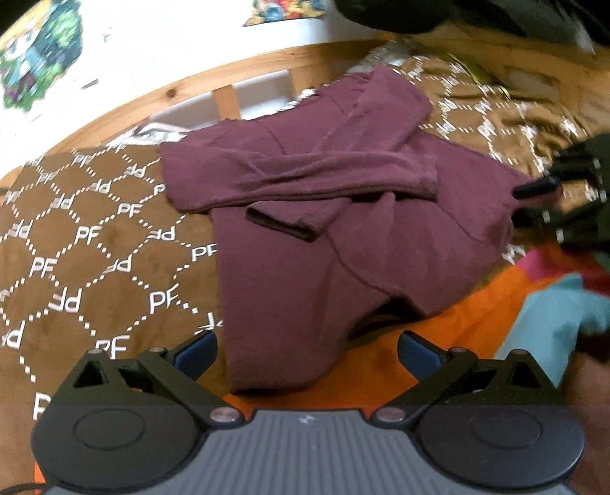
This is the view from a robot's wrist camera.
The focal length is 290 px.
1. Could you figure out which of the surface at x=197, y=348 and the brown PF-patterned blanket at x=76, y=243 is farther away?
the brown PF-patterned blanket at x=76, y=243
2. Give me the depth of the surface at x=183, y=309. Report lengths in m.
Maybe 0.214 metres.
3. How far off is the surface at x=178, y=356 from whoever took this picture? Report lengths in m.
Close to 0.098 metres.
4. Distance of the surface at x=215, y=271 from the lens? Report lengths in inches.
Looks like 9.6 inches.
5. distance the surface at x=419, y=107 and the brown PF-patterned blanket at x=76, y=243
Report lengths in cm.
It's about 52.1 centimetres.
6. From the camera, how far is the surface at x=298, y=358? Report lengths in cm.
About 17.2 centimetres from the camera.
